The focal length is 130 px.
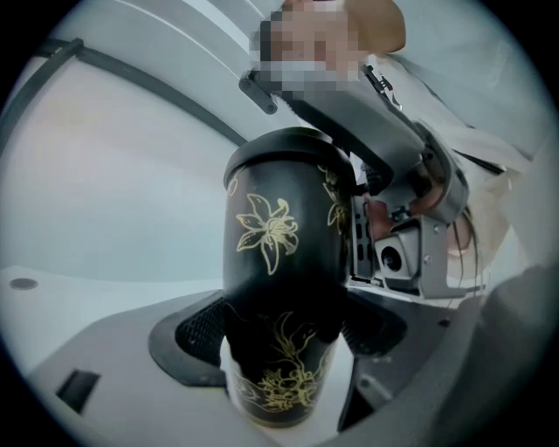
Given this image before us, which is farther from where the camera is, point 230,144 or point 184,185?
point 230,144

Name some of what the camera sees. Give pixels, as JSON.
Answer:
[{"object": "travel cup", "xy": [279, 235]}]

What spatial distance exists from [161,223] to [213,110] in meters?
0.842

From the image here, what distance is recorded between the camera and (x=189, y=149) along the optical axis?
2.082 ft

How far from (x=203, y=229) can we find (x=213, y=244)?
12.3 centimetres

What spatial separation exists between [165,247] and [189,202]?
0.288 meters

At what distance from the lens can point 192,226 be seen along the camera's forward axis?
0.687 meters

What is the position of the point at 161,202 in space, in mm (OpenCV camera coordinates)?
(-622, -111, 532)

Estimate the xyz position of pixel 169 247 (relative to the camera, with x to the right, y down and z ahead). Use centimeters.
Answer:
(-59.4, 12.1, 56.8)

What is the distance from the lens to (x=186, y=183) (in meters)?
0.650

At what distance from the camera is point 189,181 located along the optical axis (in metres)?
0.664

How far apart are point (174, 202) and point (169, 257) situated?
0.297 m

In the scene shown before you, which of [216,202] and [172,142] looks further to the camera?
[216,202]

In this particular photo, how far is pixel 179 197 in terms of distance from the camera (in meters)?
0.619

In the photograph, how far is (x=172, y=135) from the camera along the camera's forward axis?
0.532 m

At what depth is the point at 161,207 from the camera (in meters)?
0.533

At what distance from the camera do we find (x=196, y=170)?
0.694m
